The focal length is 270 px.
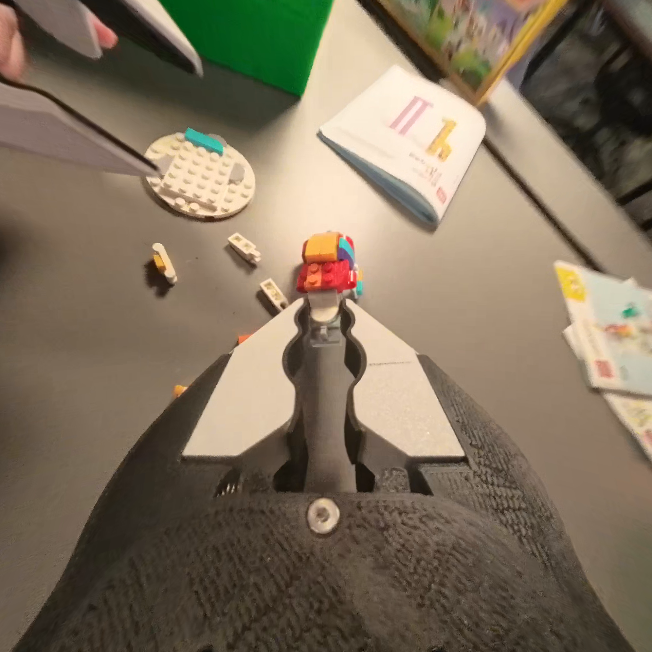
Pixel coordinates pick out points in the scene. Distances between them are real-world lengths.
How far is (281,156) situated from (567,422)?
0.987 feet

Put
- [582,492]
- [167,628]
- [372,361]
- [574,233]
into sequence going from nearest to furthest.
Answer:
[167,628], [372,361], [582,492], [574,233]

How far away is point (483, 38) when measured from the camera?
29.6 cm

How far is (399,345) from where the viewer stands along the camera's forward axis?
100 millimetres

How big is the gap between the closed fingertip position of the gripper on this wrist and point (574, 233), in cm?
34.4

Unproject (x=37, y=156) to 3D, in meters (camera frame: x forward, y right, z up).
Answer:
(0.146, -0.154, 0.091)

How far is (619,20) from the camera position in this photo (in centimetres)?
130.9

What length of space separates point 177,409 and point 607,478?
30.3 cm

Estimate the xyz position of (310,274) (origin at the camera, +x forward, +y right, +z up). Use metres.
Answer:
(0.149, -0.008, 0.028)

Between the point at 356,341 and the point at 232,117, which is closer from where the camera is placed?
the point at 356,341

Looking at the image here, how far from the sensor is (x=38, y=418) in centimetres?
11.2

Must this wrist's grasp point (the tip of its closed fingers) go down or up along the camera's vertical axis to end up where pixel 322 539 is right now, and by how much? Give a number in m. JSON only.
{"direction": "down", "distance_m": 0.051}

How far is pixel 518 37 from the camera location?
0.916ft

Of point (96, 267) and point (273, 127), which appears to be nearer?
point (96, 267)

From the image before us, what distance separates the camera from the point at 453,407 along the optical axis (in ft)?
0.25

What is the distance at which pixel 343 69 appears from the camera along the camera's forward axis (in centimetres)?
26.9

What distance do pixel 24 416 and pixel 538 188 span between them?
471 mm

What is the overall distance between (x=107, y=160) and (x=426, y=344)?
188 millimetres

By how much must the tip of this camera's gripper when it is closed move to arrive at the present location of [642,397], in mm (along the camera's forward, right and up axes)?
(100, 293, -79)

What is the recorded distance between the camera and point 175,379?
134mm

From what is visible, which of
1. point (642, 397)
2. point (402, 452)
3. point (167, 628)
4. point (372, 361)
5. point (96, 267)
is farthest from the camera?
point (642, 397)

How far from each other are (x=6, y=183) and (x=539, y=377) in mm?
360

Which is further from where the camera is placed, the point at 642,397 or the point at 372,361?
the point at 642,397

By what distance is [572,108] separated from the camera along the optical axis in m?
2.42

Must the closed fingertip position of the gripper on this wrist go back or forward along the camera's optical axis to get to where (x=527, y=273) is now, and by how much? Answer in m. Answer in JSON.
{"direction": "forward", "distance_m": 0.107}

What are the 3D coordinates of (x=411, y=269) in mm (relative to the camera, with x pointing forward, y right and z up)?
(212, 66, 44)
